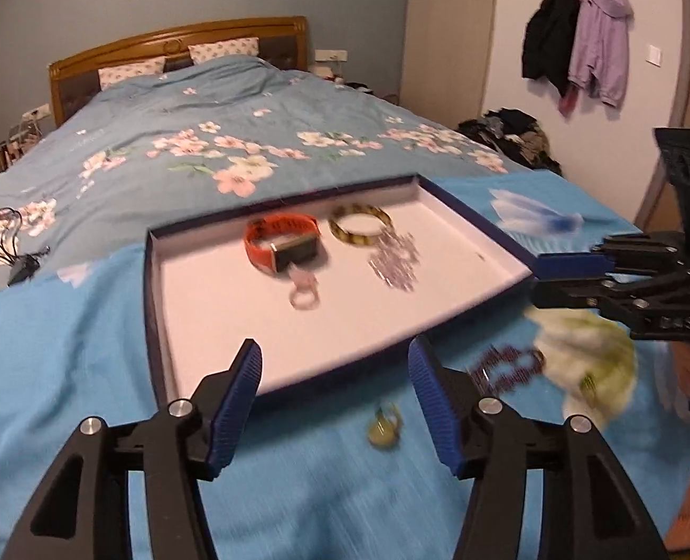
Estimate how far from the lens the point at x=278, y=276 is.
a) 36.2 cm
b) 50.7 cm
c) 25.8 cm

c

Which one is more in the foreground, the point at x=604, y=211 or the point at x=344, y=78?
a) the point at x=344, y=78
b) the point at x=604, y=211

b

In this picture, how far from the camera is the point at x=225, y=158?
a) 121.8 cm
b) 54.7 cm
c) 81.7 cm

b

